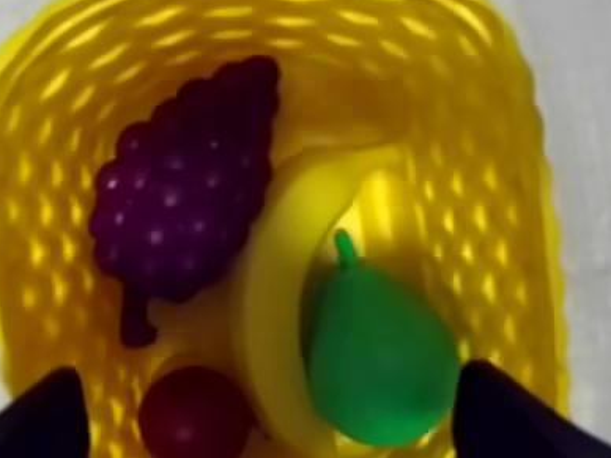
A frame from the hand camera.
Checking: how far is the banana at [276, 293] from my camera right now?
Close to 0.244 metres.
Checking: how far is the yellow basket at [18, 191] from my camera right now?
Close to 0.188 metres.
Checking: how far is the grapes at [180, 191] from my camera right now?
Close to 0.224 metres.
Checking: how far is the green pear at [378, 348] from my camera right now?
Close to 0.233 metres.
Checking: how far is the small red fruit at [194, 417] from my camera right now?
Close to 0.231 metres.
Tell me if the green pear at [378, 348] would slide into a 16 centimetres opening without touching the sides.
Yes.
